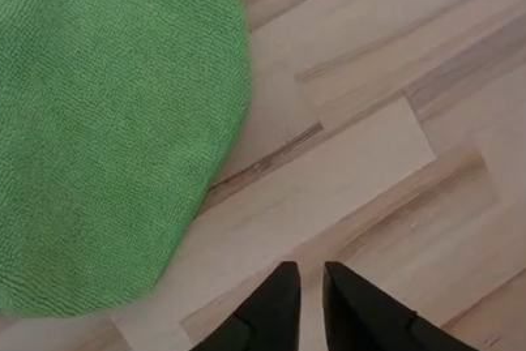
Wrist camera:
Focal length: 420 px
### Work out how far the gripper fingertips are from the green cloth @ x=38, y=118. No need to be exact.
6in.

